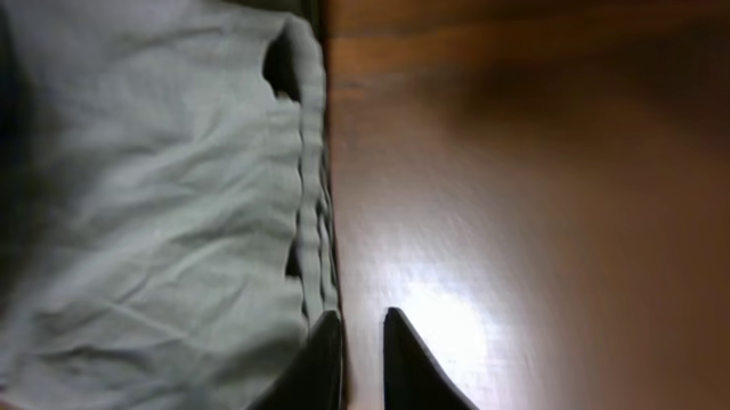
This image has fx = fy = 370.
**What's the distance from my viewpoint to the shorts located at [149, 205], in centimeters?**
About 20.0 cm

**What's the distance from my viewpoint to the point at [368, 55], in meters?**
About 0.148 m

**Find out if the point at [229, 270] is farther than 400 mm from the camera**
Nope

